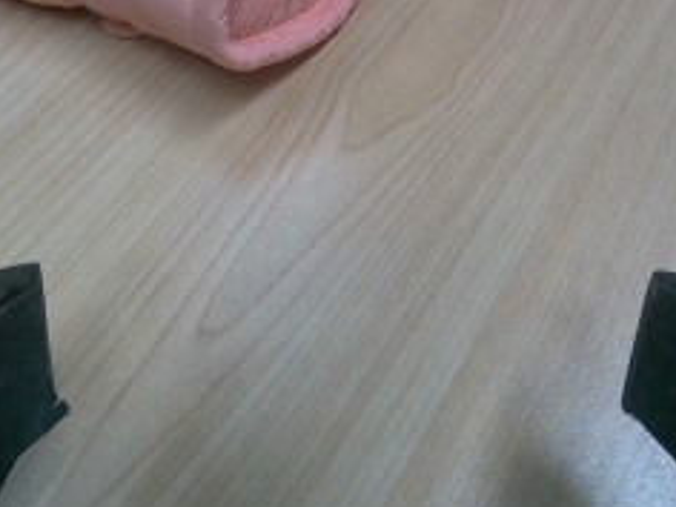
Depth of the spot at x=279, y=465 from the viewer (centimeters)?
It's about 11.1 cm away.

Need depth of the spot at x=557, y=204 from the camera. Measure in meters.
The spot at x=557, y=204 sits about 0.145 m away.

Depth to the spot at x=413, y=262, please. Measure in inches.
Somewhere near 5.3 in.

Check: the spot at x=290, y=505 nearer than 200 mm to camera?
yes

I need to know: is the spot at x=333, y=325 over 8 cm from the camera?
yes

